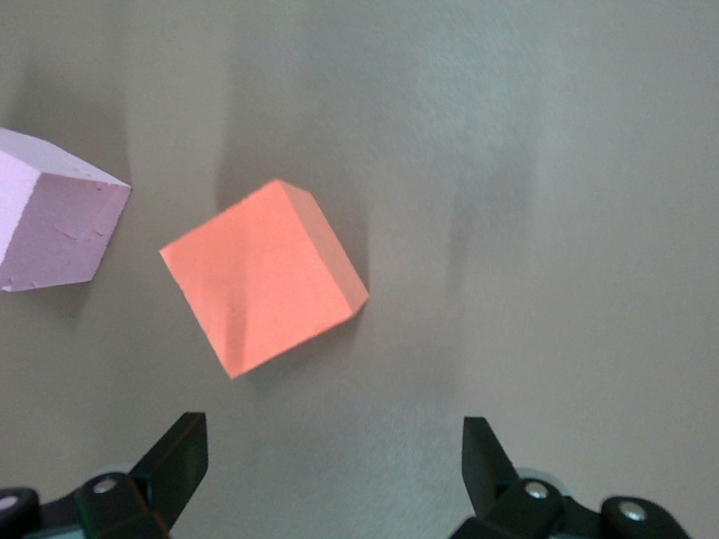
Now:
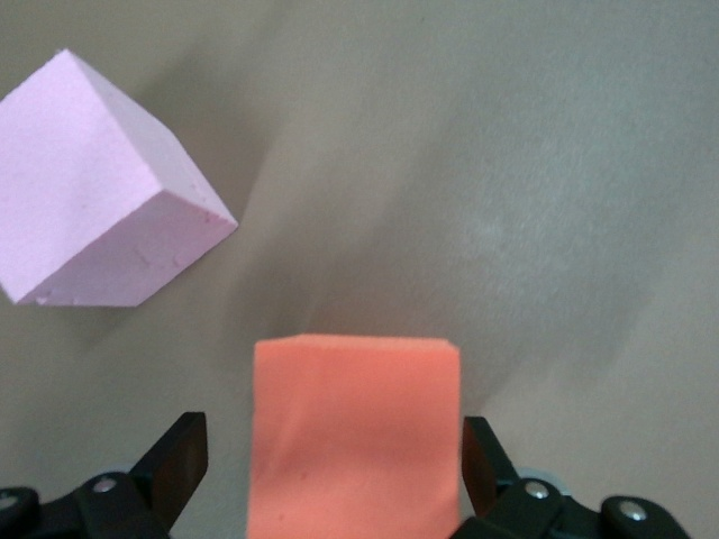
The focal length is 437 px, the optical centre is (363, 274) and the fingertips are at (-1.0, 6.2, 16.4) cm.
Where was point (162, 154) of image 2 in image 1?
[38, 154]
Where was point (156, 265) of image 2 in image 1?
[83, 239]
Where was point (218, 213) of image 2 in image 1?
[106, 181]
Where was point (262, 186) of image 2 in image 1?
[134, 151]
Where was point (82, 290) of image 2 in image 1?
[35, 273]
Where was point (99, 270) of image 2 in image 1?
[37, 253]
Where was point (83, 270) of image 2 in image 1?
[24, 256]
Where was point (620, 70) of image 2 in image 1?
out of view
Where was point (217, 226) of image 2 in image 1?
[112, 192]
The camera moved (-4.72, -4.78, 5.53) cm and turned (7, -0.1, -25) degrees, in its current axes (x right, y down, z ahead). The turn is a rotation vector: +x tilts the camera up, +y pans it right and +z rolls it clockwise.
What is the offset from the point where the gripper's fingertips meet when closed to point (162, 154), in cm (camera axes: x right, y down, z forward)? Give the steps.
In image 1: (38, 154)
Lens distortion: small
Corrected for the turn = (38, 154) rotated by (-7, 0.1, 25) degrees = (119, 89)
Parallax in y = 89 - 154 = -65 px
Pixels from centre = 89 - 274 = -185 px
Depth = (focal length × move down - pixels from centre × move ahead) / parallax = (437 × (-4.78) - (-185) × 5.53) / (-65) = (-2088.86 - (-1023.05)) / (-65) = -1065.81 / (-65) = 16.4 cm
Right of the camera = (x - centre x) × depth / focal length = (162 - 363) × 16.4 / 437 = -7.5 cm
Down from the camera = (y - centre y) × depth / focal length = (154 - 274) × 16.4 / 437 = -4.5 cm
From the fingertips = (right, down, depth) - fingertips = (-7.5, -4.5, 16.4) - (-1.0, 6.2, 16.4) = (-6.5, -10.7, 0.0) cm
Would closing now pinch that exact spot? no
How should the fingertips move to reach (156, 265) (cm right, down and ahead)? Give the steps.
In image 1: (83, 239)
Lens distortion: small
Corrected for the turn = (83, 239) rotated by (-7, 0.1, 25) degrees = (118, 178)
Parallax in y = 178 - 265 = -87 px
Pixels from centre = 178 - 274 = -96 px
Depth = (focal length × move down - pixels from centre × move ahead) / parallax = (437 × (-4.78) - (-96) × 5.53) / (-87) = (-2088.86 - (-530.88)) / (-87) = -1557.98 / (-87) = 17.9 cm
Right of the camera = (x - centre x) × depth / focal length = (156 - 363) × 17.9 / 437 = -8.5 cm
Down from the camera = (y - centre y) × depth / focal length = (265 - 274) × 17.9 / 437 = -0.4 cm
From the fingertips = (right, down, depth) - fingertips = (-8.5, -0.4, 17.9) - (-1.0, 6.2, 16.4) = (-7.5, -6.6, 1.5) cm
Would closing now pinch that exact spot? no
